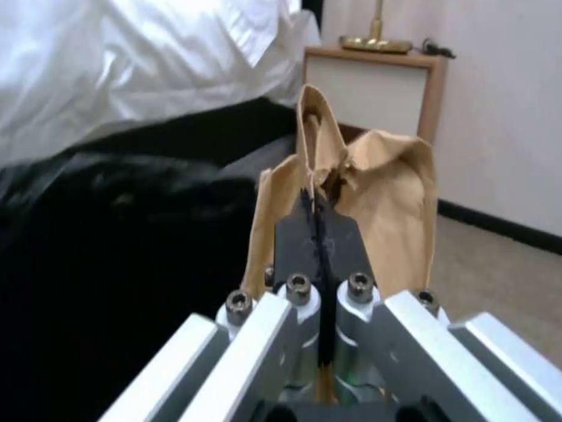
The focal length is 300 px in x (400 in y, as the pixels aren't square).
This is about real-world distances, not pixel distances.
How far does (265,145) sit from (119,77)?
564mm

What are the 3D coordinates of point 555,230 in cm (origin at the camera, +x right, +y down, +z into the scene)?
(91.1, 4.8, 96.1)

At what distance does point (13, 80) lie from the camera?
39.3 cm

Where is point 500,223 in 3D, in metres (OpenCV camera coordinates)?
(0.788, 0.034, 1.039)

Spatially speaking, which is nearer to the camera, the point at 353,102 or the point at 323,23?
the point at 353,102

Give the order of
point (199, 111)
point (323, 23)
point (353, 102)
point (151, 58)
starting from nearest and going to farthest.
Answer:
1. point (151, 58)
2. point (199, 111)
3. point (353, 102)
4. point (323, 23)

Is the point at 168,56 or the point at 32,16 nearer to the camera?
the point at 32,16

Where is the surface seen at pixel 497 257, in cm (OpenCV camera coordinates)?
(70.8, 11.5, 94.7)

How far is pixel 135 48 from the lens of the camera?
0.527 m

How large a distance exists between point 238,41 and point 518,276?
0.961 m

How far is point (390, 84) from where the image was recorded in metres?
0.830

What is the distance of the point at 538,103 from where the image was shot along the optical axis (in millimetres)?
914

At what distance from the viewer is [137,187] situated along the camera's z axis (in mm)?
153

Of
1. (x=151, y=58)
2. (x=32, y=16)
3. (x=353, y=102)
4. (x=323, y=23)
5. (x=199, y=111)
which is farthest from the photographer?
(x=323, y=23)

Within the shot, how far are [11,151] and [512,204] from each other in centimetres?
133.0

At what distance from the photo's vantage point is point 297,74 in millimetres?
1044

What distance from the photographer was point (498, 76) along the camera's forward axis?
37.60 inches

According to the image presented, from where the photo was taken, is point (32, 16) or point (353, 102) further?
point (353, 102)

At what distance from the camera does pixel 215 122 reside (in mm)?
804

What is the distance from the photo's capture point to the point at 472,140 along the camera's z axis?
103.6 cm

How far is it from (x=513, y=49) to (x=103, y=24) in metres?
1.132

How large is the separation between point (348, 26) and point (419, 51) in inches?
11.49

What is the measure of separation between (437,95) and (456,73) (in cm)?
15.8
